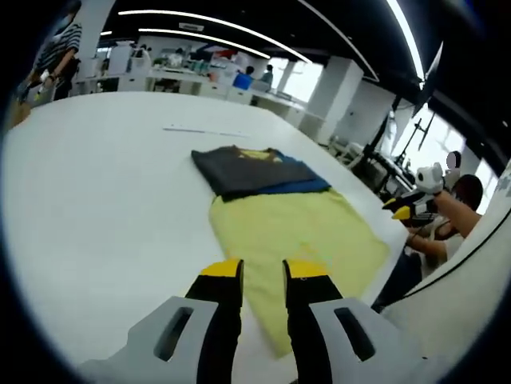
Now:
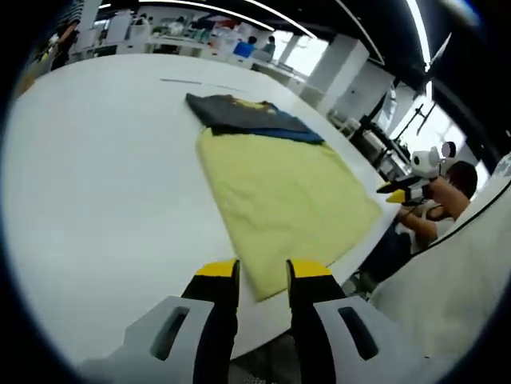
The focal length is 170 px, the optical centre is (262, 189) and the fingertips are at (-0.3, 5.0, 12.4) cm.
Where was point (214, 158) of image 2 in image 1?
[227, 229]
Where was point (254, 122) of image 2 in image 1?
[262, 180]
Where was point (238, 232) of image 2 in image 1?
[253, 298]
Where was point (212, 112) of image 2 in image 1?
[220, 174]
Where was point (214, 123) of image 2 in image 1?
[225, 191]
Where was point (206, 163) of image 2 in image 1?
[221, 238]
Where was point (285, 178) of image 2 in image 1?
[296, 239]
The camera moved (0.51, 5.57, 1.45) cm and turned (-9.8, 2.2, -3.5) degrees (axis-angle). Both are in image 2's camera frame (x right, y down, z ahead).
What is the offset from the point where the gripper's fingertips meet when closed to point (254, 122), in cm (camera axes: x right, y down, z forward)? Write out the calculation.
Same point in image 1: (262, 180)
Lens distortion: too large to triangulate
Depth by eye ≈ 32.2 cm
Right of the camera ≈ -1.7 cm
Down from the camera ≈ -13.3 cm
Offset = (right, down, depth) - fingertips = (-1.7, -13.3, 32.2) - (-0.3, 5.0, 12.4) = (-1.4, -18.3, 19.8) cm
Would closing now pinch that exact spot? no
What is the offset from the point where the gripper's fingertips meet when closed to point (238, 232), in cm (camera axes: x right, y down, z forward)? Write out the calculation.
Same point in image 1: (253, 298)
Lens distortion: too large to triangulate
Depth by eye ≈ 16.7 cm
Right of the camera ≈ -2.5 cm
Down from the camera ≈ 4.3 cm
Offset = (right, down, depth) - fingertips = (-2.5, 4.3, 16.7) - (-0.3, 5.0, 12.4) = (-2.2, -0.7, 4.3) cm
Would closing now pinch that exact spot? no
